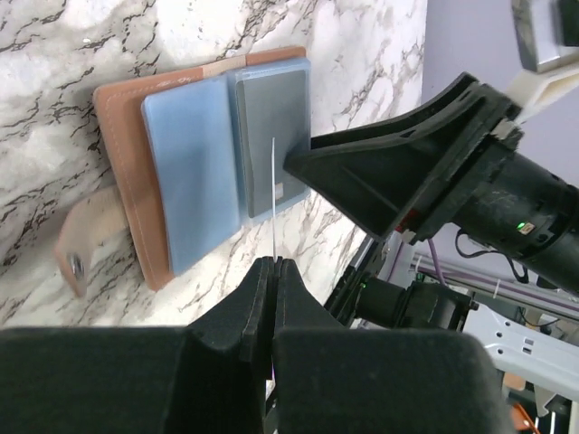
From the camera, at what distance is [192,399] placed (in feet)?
0.129

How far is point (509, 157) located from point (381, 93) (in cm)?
23.5

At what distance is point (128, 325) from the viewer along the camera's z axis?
0.622 feet

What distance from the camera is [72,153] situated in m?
0.142

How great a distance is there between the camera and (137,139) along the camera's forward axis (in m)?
0.153

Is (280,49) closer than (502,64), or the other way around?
(280,49)

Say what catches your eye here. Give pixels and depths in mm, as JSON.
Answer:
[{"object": "stud", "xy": [78, 266], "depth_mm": 130}, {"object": "tan-brown cover", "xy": [116, 173], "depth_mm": 152}]

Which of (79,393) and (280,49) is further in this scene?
(280,49)

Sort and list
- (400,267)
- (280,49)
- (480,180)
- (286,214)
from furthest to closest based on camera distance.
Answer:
(400,267), (286,214), (280,49), (480,180)

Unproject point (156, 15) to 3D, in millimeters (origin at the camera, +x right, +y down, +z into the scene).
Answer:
(-61, -92, 157)

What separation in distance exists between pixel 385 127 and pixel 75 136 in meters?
0.181

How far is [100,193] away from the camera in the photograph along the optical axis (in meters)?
0.156

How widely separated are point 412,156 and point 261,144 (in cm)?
9.0

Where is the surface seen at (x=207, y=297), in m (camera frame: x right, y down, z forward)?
(-0.058, 0.052, 0.240)

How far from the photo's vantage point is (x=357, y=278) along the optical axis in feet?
1.599

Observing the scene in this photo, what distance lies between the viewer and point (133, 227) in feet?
0.547

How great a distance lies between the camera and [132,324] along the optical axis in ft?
0.629

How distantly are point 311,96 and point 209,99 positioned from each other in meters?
0.125
